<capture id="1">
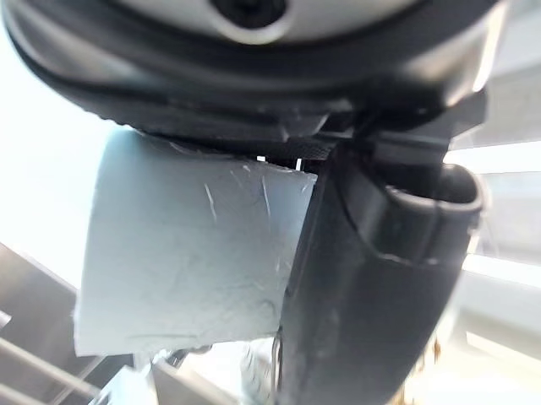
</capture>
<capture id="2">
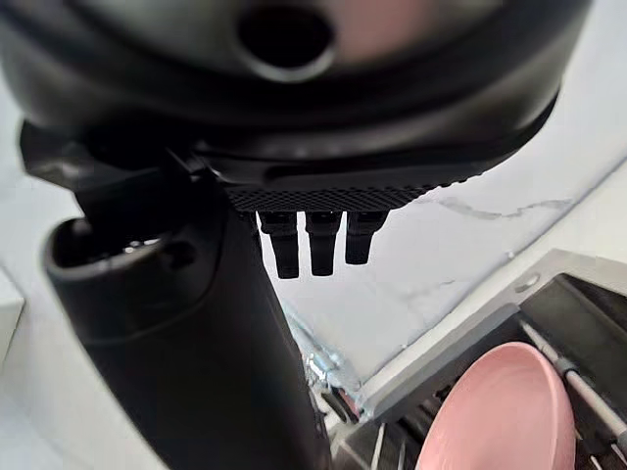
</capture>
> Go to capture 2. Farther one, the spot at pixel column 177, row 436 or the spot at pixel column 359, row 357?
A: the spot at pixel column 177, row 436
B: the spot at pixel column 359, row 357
B
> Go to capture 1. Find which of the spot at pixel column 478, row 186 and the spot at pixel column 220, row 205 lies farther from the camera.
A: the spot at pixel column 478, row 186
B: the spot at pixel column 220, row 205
B
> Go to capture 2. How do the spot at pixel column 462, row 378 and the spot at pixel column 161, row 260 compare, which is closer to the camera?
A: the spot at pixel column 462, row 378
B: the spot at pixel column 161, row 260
B
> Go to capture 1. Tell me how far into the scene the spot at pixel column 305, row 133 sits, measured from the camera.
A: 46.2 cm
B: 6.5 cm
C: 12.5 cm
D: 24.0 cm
B
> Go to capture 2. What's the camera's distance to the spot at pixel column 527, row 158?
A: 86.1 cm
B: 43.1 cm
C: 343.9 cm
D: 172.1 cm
B
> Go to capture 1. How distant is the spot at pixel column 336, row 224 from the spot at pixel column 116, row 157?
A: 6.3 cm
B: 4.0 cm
A
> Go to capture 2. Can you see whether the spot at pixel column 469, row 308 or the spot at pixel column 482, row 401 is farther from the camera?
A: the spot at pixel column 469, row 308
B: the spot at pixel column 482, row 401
A
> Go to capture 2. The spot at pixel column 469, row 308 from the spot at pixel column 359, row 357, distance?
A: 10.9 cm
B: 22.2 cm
B
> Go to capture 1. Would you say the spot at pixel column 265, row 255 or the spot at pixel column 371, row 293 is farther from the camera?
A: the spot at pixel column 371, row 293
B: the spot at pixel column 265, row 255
B
